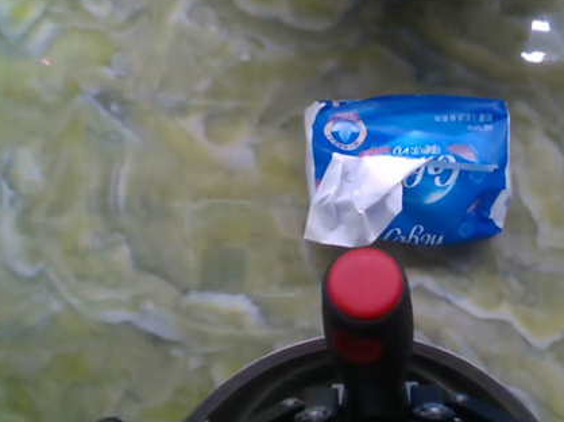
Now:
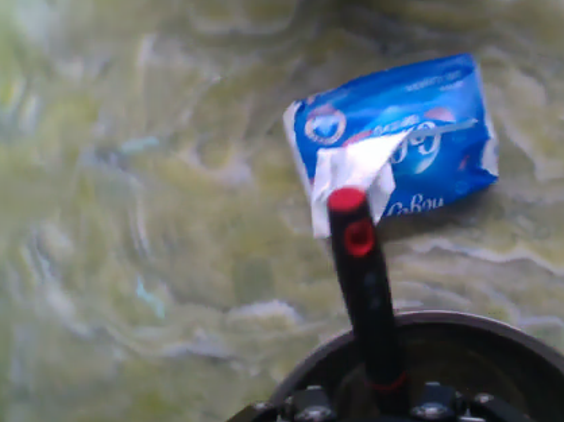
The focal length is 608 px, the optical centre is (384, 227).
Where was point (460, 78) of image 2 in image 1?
[490, 122]
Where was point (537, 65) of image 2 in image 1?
[563, 134]
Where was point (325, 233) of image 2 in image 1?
[317, 240]
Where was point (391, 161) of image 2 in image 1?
[404, 183]
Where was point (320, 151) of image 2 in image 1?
[335, 154]
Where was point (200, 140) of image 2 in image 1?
[211, 113]
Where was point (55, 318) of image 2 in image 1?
out of view
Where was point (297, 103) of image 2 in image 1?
[321, 103]
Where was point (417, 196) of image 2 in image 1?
[418, 227]
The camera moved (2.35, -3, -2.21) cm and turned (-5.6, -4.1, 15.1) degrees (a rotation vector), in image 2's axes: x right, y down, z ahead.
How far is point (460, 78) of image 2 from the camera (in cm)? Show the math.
Match in image 1: (490, 122)
Lens distortion: small
With the camera's turn undone = (490, 122) rotated by (5.6, 4.1, -15.1) degrees = (498, 27)
Disparity in y = 27 − 78 = -51 px
Pixels from centre = 27 − 227 = -200 px
Depth = (focal length × move down − pixels from centre × move ahead) / disparity = (608 × (-3) − (-200) × (-2.21)) / (-51) = (-1824 − 442) / (-51) = -2266 / (-51) = 44.4 cm
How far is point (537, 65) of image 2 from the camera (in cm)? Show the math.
Match in image 1: (563, 134)
Lens distortion: small
With the camera's turn undone = (563, 134) rotated by (5.6, 4.1, -15.1) degrees = (576, 18)
Disparity in y = 18 − 65 = -47 px
Pixels from centre = 18 − 227 = -209 px
Depth = (focal length × move down − pixels from centre × move ahead) / disparity = (608 × (-3) − (-209) × (-2.21)) / (-47) = (-1824 − 461.89) / (-47) = -2285.89 / (-47) = 48.6 cm
